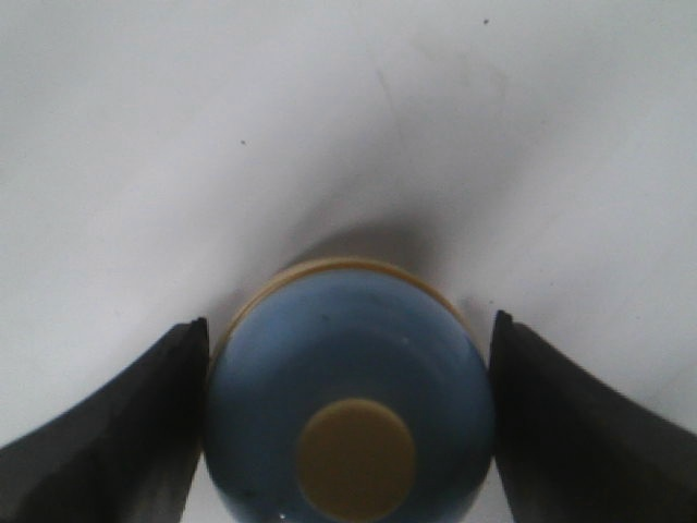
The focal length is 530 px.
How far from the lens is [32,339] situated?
0.145 metres

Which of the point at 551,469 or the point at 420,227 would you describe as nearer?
the point at 551,469

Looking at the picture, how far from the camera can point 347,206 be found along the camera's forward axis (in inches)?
6.00

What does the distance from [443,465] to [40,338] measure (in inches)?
4.48

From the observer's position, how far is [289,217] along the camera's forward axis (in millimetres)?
151

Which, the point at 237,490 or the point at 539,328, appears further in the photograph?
the point at 539,328

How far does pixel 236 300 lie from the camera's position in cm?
14.8

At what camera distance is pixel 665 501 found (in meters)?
0.063

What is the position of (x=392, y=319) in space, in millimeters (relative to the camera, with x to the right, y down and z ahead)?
(8, 14, 93)

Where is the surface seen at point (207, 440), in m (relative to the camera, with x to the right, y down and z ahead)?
(-0.025, 0.036, 0.096)

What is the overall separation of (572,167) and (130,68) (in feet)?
0.428

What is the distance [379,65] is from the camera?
0.157 metres

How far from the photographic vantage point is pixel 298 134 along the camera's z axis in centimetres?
15.4

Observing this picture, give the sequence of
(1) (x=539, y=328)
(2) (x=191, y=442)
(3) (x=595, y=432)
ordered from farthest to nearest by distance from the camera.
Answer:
1. (1) (x=539, y=328)
2. (2) (x=191, y=442)
3. (3) (x=595, y=432)

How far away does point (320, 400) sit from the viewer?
0.287ft

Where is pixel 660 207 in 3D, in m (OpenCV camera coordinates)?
(0.090, -0.009, 0.156)

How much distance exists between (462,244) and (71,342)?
0.363 ft

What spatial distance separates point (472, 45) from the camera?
0.159 meters

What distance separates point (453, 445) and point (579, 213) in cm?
9.1

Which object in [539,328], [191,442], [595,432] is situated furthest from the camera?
[539,328]

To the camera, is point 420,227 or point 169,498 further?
point 420,227

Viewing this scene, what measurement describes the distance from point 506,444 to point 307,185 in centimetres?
8.5

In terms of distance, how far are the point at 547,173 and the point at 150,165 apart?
113 millimetres
